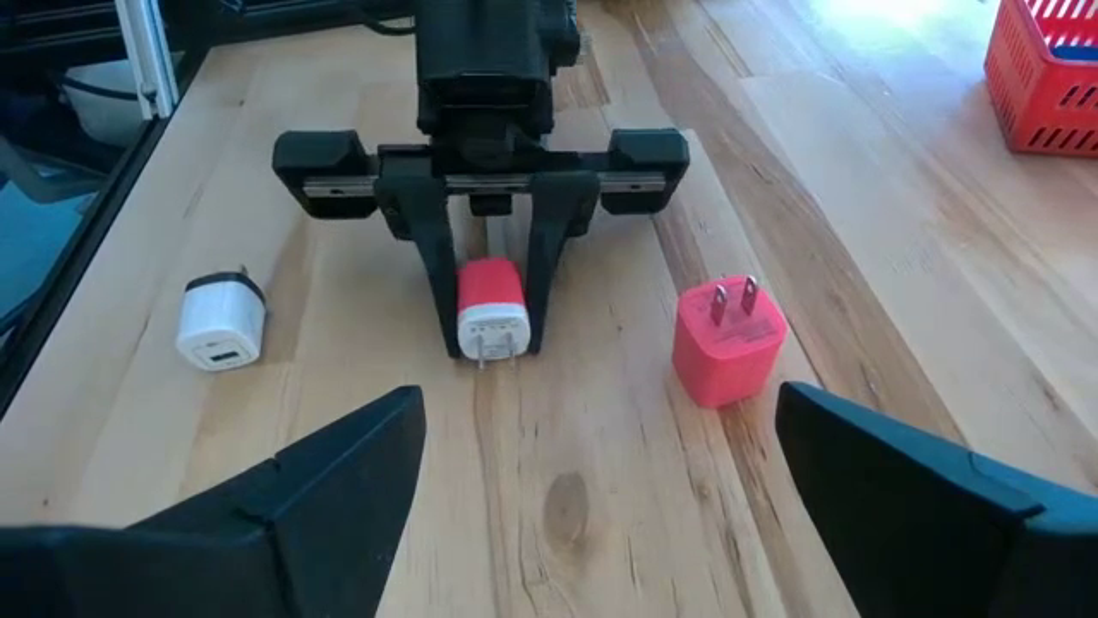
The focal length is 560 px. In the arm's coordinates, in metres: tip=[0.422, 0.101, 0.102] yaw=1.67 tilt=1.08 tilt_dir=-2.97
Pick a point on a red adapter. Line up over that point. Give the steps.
Red adapter: pixel (729, 333)
Where the gripper would land: (636, 570)
Gap right in the picture ≈ 0.041 m
Gap up in the picture ≈ 0.068 m
Picture right, in the arm's axes = (cos(yaw), sin(yaw)) = (cos(1.67), sin(1.67)) = (-0.099, 0.995)
Picture up, in the arm's axes = (-sin(yaw), cos(yaw)) = (-0.995, -0.099)
Move = gap right * picture right + gap up * picture up = 0.041 * (-0.099, 0.995) + 0.068 * (-0.995, -0.099) = (-0.072, 0.034) m
Goal = tip + move = (0.422, 0.101) + (-0.072, 0.034) = (0.350, 0.135) m
Distance to move = sqrt((-0.072)^2 + 0.034^2) = 0.080 m
Lined up before moving (within 0.02 m)? 0.080 >= 0.02, so no
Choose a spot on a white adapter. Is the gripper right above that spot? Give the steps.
White adapter: pixel (218, 340)
Where the gripper would land: (636, 570)
Gap right in the picture ≈ -0.174 m
Gap up in the picture ≈ 0.092 m
Picture right, in the arm's axes = (cos(yaw), sin(yaw)) = (cos(1.67), sin(1.67)) = (-0.099, 0.995)
Picture up, in the arm's axes = (-sin(yaw), cos(yaw)) = (-0.995, -0.099)
Move = gap right * picture right + gap up * picture up = -0.174 * (-0.099, 0.995) + 0.092 * (-0.995, -0.099) = (-0.074, -0.182) m
Goal = tip + move = (0.422, 0.101) + (-0.074, -0.182) = (0.348, -0.081) m
Distance to move = sqrt((-0.074)^2 + (-0.182)^2) = 0.196 m
Lined up (within 0.02 m)? 0.196 >= 0.02, so no
